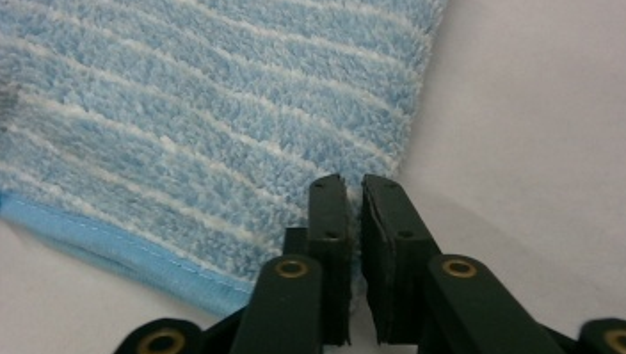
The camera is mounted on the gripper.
**Question:** Could you tell me how far apart the spot at <317, 45> and the spot at <98, 56> really are?
**Answer:** 7.1 centimeters

**Question:** Could you tell me how far apart the spot at <598, 125> and the spot at <111, 299> really are?
**Answer:** 15.6 centimeters

**Question:** Could you tell me how far apart the spot at <25, 233> and the spot at <176, 59> really are?
**Answer:** 7.1 centimeters

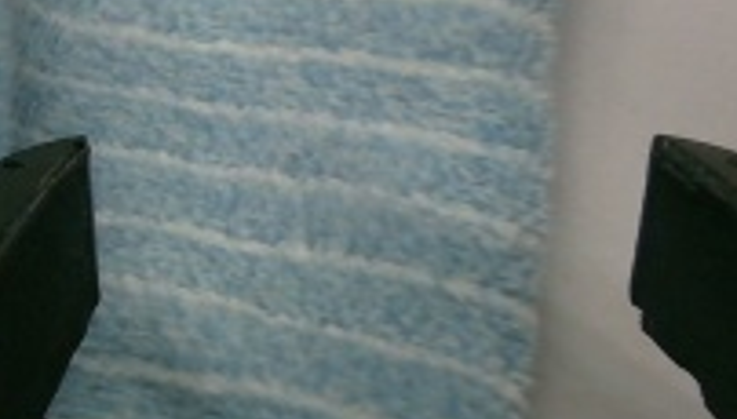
**Question:** Could you tell me how far apart the spot at <1, 81> and the spot at <476, 286> really are?
**Answer:** 10.9 centimeters

**Question:** Could you tell me how far apart the spot at <538, 132> and the spot at <82, 122> really are?
**Answer:** 9.7 centimeters

**Question:** Could you tell me how far apart the spot at <363, 377> and the spot at <713, 296> really are?
**Answer:** 7.1 centimeters

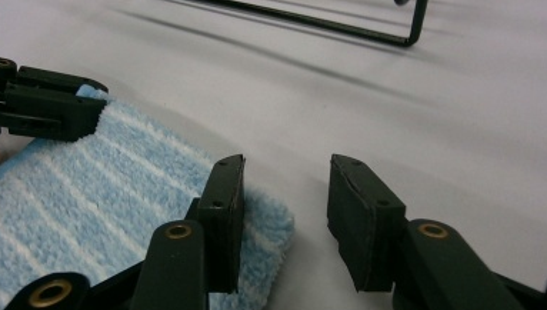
**Question:** Could you tell me how far apart the spot at <522, 237> and the spot at <250, 15> really are?
**Answer:** 16.8 centimeters

**Question:** Could you tell me how far apart the spot at <433, 140> and the spot at <102, 216> really are?
**Answer:** 12.7 centimeters

**Question:** Could you tell me how far apart the spot at <514, 107> and the spot at <182, 235> really are?
**Answer:** 12.9 centimeters

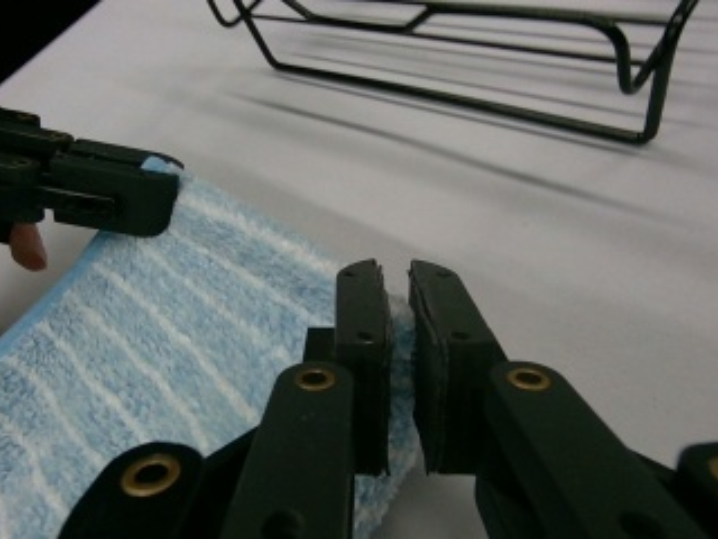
**Question:** Could you tell me how far apart the spot at <573, 333> and the spot at <295, 46> really are?
**Answer:** 22.8 centimeters

**Question:** Could you tell me how far apart the spot at <63, 156> and the spot at <667, 304> really are?
**Answer:** 19.8 centimeters

**Question:** Could you tell me how far apart the spot at <324, 185> and the spot at <604, 41> really are?
**Answer:** 12.8 centimeters

